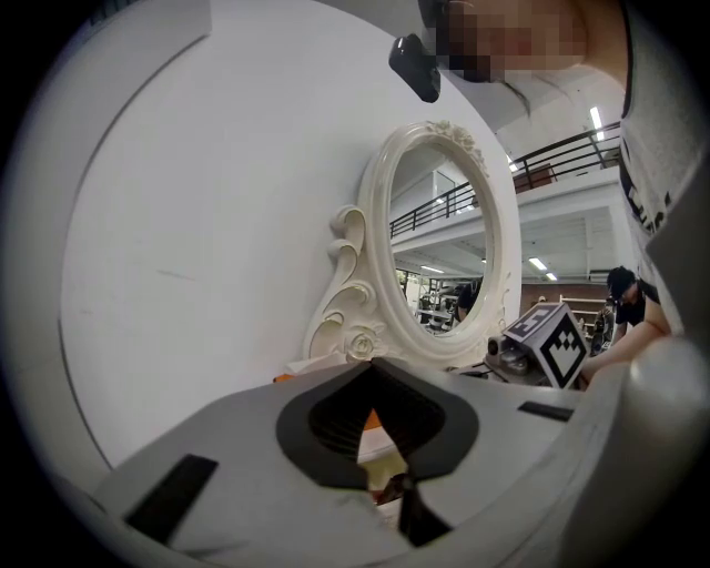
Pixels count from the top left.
the spot at pixel (222, 301) compared to the spot at pixel (382, 188), nearer ... spot at pixel (222, 301)
the spot at pixel (211, 277) camera depth (mm) ... 211
distance from camera to the spot at pixel (401, 340) (mm) ... 310
distance the spot at pixel (344, 154) to the spot at pixel (222, 301) (mm) ... 340
distance camera to the spot at pixel (292, 152) (mm) ... 244
Euclidean the spot at pixel (297, 333)–the spot at pixel (211, 277) (mm) ... 167
the spot at pixel (344, 154) camera range (mm) ... 278
